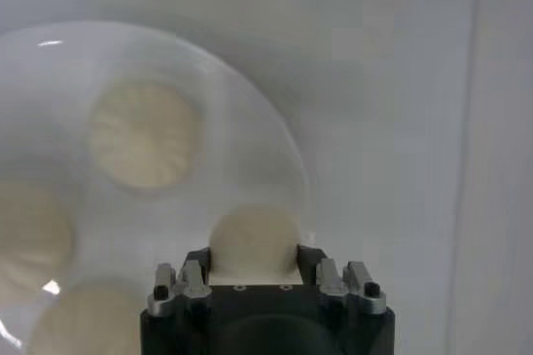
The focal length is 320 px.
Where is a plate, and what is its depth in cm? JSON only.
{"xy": [15, 91], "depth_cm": 21.9}
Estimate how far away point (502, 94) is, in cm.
35.3
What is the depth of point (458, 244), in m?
0.37
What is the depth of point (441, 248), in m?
0.36
